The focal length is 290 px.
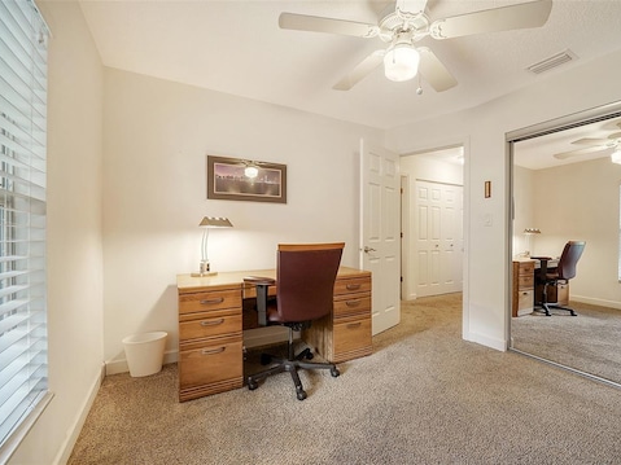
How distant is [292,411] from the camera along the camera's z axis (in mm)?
1806

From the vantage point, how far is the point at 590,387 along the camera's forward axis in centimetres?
189

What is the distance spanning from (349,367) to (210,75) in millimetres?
2629

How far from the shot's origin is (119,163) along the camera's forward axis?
94.8 inches

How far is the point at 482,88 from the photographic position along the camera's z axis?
7.99 ft

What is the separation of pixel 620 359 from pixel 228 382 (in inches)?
114

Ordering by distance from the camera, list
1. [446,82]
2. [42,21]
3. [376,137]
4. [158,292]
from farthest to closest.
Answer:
[376,137]
[158,292]
[446,82]
[42,21]

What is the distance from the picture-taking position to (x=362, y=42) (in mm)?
1896

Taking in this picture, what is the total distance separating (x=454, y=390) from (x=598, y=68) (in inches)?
100

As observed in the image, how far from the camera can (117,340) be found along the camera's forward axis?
240 cm

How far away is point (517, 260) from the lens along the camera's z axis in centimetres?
259

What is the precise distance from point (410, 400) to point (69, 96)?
8.63 ft

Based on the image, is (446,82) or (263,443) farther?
(446,82)

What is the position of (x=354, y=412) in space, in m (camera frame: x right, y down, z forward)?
(0.28, 1.10, 1.76)

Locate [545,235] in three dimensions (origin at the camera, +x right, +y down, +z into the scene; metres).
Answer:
(2.17, 0.02, 2.49)

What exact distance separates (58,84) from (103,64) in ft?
3.60

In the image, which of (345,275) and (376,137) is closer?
(345,275)

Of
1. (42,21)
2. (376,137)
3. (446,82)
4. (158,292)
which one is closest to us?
(42,21)

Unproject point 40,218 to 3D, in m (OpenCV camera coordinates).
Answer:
(-1.12, -0.06, 1.31)

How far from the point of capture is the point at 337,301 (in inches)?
96.5

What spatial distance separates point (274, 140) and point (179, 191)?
1.00m

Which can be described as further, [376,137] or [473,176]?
[376,137]

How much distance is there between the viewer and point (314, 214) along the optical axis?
3.10 meters
